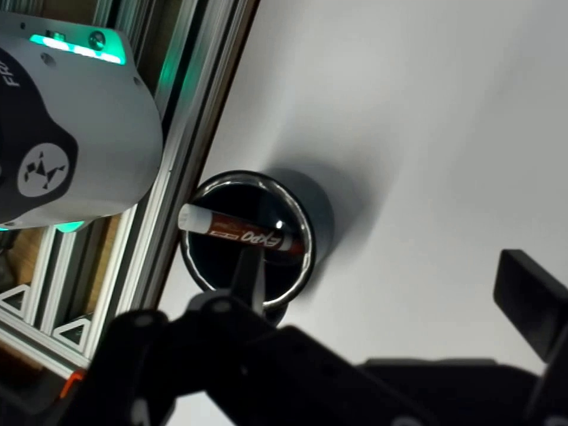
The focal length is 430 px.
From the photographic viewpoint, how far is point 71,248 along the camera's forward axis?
1.380 ft

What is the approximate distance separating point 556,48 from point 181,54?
28.3cm

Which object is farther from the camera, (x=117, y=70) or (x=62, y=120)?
(x=117, y=70)

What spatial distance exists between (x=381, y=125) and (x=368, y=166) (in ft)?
0.116

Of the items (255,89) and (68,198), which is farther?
(255,89)

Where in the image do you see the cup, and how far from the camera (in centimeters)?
[324,215], 34.9 centimeters

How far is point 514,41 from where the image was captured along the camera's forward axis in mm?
315

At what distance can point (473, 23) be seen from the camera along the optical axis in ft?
1.054

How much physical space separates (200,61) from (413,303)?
26.9 centimetres

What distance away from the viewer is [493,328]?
35.2cm

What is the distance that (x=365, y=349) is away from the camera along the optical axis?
1.277 ft

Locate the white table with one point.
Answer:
(419,119)

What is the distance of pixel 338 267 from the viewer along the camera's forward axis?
0.384 metres

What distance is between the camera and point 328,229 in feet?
1.150

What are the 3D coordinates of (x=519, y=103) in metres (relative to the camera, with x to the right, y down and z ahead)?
(0.177, -0.082, 0.320)

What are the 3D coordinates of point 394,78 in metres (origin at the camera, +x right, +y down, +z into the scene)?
(0.089, -0.107, 0.344)

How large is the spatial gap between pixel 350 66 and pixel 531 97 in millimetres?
138

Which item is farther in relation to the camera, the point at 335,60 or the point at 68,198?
the point at 335,60

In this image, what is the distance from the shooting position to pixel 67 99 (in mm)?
292
